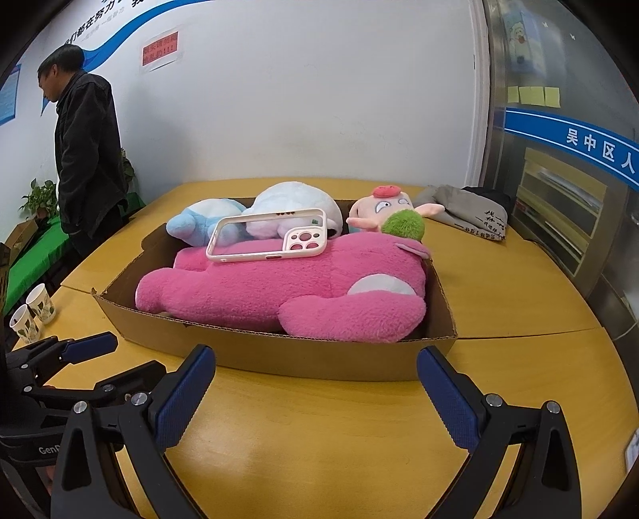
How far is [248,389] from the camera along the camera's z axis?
248 millimetres

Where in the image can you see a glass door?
[567, 179]

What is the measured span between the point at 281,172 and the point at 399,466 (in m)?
1.03

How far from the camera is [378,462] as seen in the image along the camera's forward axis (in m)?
0.18

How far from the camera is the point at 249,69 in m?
0.71

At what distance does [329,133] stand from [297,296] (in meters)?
0.85

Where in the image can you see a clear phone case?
[271,240]

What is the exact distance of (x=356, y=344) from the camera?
0.21 metres

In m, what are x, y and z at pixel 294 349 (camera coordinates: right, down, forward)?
(-0.020, 0.069, 0.221)

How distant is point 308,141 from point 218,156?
40.8 cm

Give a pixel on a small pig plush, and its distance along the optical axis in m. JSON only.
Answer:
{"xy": [383, 208], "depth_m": 0.321}

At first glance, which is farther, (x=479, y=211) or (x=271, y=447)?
(x=479, y=211)

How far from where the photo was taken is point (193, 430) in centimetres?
19.8

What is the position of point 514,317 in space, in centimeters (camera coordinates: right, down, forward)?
(35.3, 7.6, 32.9)

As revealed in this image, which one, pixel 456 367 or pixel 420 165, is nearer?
pixel 456 367

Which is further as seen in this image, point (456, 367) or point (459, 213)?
point (459, 213)

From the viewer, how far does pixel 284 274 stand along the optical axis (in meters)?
0.25

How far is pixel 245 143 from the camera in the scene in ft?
2.97

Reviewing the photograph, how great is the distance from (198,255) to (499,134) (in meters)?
1.16

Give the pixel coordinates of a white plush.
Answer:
(291, 204)

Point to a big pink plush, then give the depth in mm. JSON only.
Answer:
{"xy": [279, 288], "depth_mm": 247}

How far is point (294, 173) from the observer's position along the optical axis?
972mm

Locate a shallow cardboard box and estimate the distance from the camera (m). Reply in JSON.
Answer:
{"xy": [319, 359], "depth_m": 0.229}
